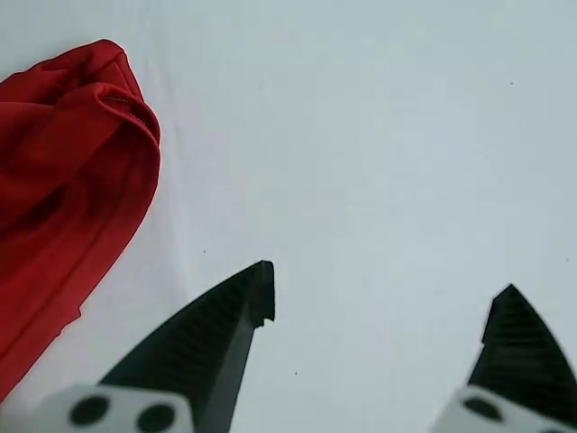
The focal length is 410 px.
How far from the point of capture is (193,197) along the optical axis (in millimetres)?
272

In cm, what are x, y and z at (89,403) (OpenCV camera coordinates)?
(-3.4, 3.4, 7.3)

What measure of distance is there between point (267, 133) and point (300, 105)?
1.20 inches

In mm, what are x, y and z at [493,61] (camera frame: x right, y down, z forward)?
(161, -114, 315)

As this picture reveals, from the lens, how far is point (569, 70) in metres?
0.330

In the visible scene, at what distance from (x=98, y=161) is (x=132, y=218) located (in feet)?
0.132

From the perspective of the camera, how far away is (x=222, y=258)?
0.911 feet

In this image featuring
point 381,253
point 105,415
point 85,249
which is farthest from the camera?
point 381,253

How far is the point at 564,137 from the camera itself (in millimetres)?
331

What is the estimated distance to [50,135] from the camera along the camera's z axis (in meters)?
0.220

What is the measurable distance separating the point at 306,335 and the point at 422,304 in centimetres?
9.2

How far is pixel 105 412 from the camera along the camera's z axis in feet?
0.234

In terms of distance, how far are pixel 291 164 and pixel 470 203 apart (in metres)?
0.143

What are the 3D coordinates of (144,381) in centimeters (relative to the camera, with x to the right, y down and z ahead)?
(-2.7, 3.4, 8.2)

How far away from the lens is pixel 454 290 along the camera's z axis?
1.033 ft

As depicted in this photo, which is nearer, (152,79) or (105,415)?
(105,415)

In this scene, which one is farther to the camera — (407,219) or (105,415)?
(407,219)

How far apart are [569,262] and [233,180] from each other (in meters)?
0.281

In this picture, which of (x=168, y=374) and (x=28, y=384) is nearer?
(x=168, y=374)

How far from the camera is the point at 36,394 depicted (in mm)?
258

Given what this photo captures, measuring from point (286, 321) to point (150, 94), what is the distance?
0.178 m

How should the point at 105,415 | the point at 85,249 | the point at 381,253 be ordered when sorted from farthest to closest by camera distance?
1. the point at 381,253
2. the point at 85,249
3. the point at 105,415

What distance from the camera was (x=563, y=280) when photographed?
0.336m
